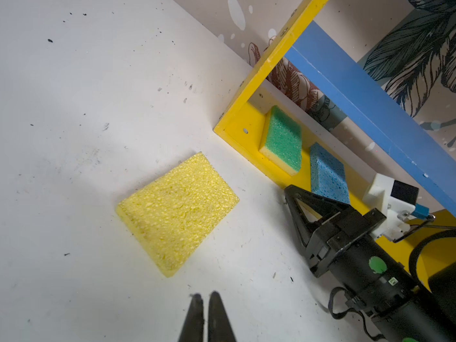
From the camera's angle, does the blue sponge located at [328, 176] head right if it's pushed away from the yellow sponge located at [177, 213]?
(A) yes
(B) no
(A)
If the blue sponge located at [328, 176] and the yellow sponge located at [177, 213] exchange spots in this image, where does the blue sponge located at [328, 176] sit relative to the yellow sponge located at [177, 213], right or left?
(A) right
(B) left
(B)
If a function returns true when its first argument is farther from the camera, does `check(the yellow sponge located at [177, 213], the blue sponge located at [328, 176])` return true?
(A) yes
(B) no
(B)
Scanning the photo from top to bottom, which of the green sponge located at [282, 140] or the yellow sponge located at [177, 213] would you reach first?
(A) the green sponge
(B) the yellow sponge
(A)
